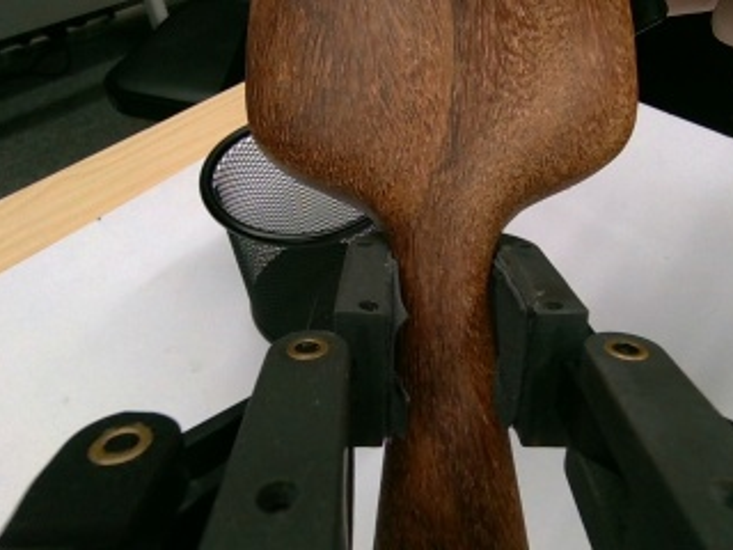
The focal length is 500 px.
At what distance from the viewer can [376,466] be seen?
239 mm

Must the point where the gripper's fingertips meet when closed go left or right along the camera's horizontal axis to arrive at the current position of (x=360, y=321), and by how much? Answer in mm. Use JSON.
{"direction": "left", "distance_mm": 20}

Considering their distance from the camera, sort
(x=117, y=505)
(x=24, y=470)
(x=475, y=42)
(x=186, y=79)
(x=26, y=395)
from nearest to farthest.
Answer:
(x=117, y=505) < (x=475, y=42) < (x=24, y=470) < (x=26, y=395) < (x=186, y=79)

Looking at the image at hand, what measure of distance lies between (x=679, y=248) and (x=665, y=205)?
4.4cm

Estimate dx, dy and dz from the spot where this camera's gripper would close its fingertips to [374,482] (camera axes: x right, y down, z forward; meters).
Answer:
(-0.015, 0.096, 0.124)

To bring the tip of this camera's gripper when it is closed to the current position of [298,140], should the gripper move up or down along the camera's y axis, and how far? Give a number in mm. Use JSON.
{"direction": "up", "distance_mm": 26}

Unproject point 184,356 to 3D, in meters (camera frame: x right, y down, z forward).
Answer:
(-0.099, 0.044, 0.280)

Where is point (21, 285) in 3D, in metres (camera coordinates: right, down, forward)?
(-0.207, 0.006, 0.317)

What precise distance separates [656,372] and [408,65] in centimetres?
6.3

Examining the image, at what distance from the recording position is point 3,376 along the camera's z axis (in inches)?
10.88

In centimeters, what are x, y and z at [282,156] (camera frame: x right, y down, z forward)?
(-1.5, -2.2, 9.4)

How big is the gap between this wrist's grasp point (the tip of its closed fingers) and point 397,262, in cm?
2.4

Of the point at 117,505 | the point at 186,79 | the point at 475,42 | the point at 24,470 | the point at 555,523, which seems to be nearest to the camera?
the point at 117,505

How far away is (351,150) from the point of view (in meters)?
0.088

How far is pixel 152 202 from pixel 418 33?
31.6 centimetres

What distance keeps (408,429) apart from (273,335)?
7.65 inches

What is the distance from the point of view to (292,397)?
0.209 ft

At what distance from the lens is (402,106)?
0.087 m

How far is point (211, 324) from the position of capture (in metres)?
0.294

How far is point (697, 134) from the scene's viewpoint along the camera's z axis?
0.402 metres

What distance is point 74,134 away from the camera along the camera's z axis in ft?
4.910

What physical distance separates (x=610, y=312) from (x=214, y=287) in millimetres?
241

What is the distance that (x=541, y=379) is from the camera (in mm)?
76

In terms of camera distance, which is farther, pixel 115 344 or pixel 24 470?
pixel 115 344

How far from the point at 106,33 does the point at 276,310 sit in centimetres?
207.2

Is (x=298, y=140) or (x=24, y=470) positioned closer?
(x=298, y=140)
